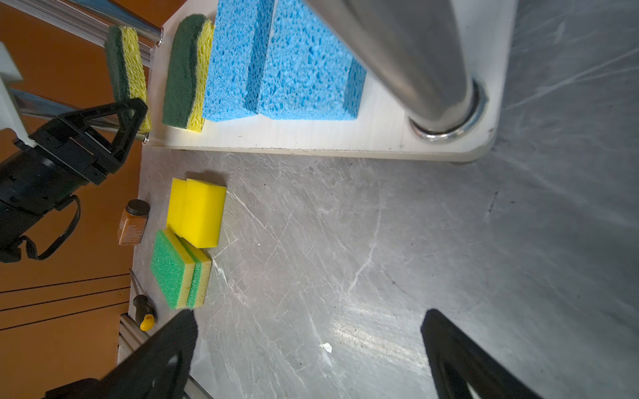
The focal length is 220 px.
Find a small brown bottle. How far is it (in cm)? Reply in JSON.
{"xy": [136, 212], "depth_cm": 52.2}
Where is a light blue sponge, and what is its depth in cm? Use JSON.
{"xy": [314, 72], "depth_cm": 13.1}
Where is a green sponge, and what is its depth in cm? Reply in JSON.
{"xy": [171, 262], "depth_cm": 33.0}
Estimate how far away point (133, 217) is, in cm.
52.2
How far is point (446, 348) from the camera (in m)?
0.079
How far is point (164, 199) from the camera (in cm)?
49.1
